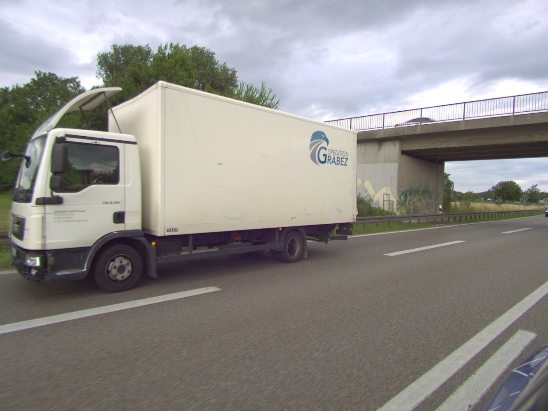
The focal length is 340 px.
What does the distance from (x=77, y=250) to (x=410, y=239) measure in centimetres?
1186

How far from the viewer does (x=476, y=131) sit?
22746 mm

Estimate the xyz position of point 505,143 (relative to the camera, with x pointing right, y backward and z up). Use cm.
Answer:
(1540, -2384, 400)

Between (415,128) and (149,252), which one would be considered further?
(415,128)

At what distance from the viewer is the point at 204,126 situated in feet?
20.3

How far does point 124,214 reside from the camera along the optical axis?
5.33 meters

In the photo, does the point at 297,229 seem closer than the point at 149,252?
No

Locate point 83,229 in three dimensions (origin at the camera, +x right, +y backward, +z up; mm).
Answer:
(-2882, -4943, -356)

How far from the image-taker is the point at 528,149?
987 inches

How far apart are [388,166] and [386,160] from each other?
1.65 ft

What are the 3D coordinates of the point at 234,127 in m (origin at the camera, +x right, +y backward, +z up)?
(-0.79, -6.68, 1.49)

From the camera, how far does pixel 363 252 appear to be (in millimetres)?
9994

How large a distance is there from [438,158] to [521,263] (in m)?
23.2

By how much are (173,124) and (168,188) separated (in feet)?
3.74

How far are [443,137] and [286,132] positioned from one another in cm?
1979

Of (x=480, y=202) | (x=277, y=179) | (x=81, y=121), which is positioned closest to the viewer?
(x=81, y=121)

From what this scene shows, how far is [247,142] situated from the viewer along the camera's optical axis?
6.93 metres

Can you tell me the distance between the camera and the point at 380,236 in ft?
47.3

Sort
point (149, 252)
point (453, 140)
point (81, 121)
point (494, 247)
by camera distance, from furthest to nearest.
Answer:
point (453, 140) > point (494, 247) > point (81, 121) > point (149, 252)

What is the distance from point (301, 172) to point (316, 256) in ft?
7.45

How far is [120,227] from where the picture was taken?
17.4ft

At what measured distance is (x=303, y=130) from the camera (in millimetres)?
8163

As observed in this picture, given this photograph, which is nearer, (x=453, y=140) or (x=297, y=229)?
(x=297, y=229)
